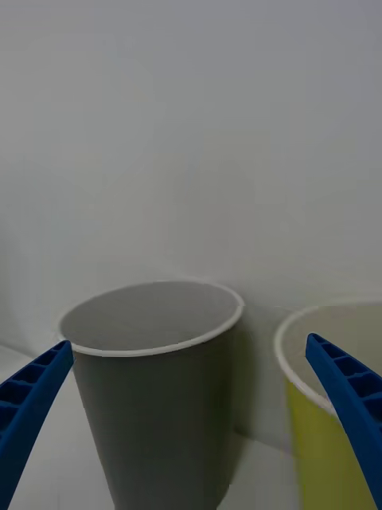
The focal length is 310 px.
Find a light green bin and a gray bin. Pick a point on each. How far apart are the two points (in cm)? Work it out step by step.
Light green bin: pixel (317, 429), depth ≈ 19.4 cm
Gray bin: pixel (151, 398), depth ≈ 27.5 cm
Offset in the image plane ≈ 11.6 cm
Depth offset = 27.5 - 19.4 = 8.1 cm
Straight-line distance = √(offset in the image plane² + depth offset²) = √(11.6² + 8.1²) = 14.1 cm
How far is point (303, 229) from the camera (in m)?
0.338
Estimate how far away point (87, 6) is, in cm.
42.7
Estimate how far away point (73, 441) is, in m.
0.469
